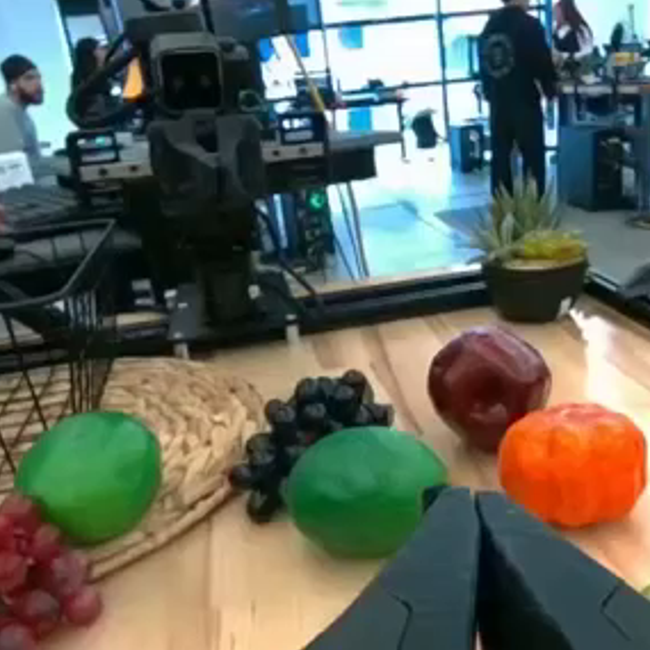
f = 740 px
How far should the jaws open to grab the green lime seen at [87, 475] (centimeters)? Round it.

About 7 centimeters, judging by the image.

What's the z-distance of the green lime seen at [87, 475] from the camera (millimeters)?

Roughly 376 millimeters.

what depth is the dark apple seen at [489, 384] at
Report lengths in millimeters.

454 millimeters.

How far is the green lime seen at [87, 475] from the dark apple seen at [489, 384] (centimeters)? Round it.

Approximately 23 centimeters.

